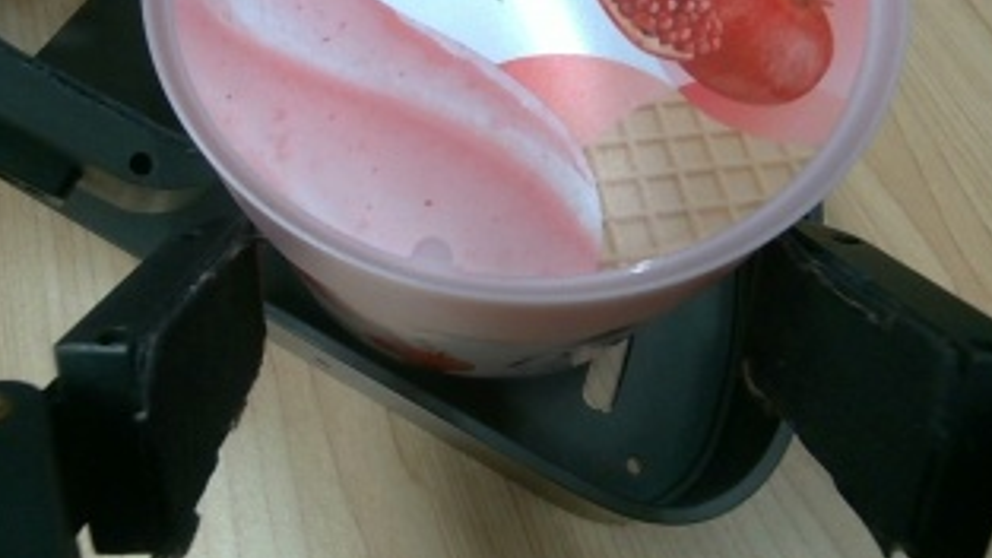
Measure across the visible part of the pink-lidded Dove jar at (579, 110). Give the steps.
True size ≈ 7.7 cm
Edges: (179, 110), (882, 110)
Size in pixels = 882 - 179 = 703 px
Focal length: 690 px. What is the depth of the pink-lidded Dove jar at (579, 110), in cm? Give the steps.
Distance from the camera = focal length × true size / size in pixels = 690 × 7.7 / 703 = 7.6 cm
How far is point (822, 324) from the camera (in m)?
0.079
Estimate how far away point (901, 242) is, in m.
0.183
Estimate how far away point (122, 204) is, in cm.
10.4
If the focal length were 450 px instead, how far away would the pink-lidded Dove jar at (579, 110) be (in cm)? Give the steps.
Distance from the camera = focal length × true size / size in pixels = 450 × 7.7 / 703 = 4.9 cm
